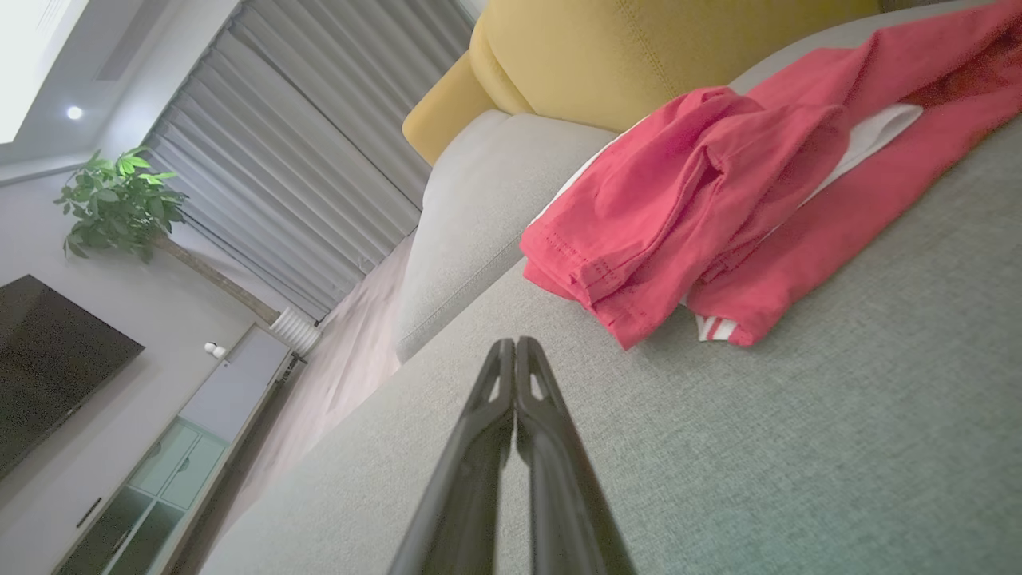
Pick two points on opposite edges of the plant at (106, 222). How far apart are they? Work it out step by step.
True size ≈ 81.3 cm
Endpoints: (78, 256), (152, 169)
Apparent size = sqrt((152 - 78)^2 + (256 - 169)^2) = 114 px
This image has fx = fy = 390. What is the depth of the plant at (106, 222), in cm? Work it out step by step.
Depth = focal length * true size / apparent size = 390 * 81.3 / 114 = 278.1 cm
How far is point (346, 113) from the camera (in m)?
3.35
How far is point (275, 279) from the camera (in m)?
3.97
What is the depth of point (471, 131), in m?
2.20
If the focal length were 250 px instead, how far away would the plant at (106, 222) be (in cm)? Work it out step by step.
Depth = focal length * true size / apparent size = 250 * 81.3 / 114 = 178.3 cm
